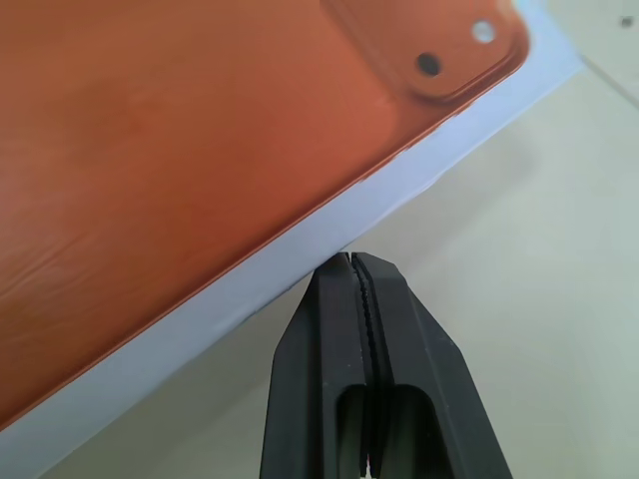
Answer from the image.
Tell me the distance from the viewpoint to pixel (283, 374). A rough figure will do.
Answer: ~6 cm
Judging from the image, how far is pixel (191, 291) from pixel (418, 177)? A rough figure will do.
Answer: ~6 cm
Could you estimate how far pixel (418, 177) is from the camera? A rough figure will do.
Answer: ~9 cm
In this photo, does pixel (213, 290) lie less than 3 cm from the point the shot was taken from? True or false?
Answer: false
